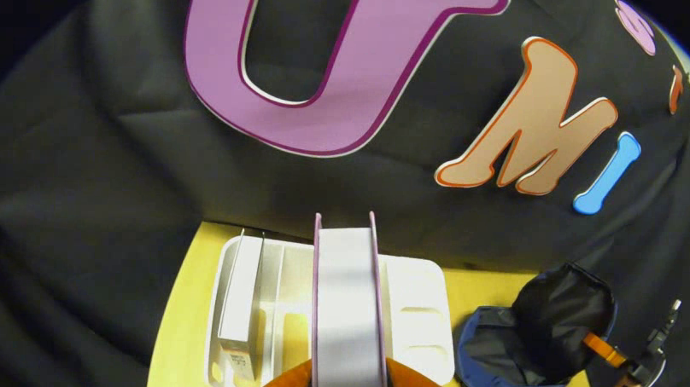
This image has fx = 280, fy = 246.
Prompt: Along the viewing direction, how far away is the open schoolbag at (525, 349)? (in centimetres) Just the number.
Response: 43

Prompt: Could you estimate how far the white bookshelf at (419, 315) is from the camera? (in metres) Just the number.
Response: 0.36

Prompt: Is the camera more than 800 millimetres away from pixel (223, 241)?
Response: no

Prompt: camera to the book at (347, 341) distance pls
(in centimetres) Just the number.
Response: 10

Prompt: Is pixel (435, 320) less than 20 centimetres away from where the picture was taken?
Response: no

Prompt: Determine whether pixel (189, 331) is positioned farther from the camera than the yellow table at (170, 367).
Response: yes

